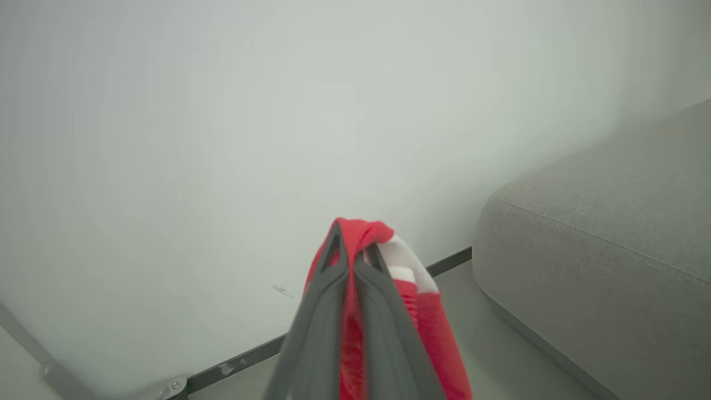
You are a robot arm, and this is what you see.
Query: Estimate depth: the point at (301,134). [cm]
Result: roughly 58.5 cm
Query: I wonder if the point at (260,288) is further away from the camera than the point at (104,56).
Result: yes
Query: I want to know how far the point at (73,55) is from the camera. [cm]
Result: roughly 41.6 cm
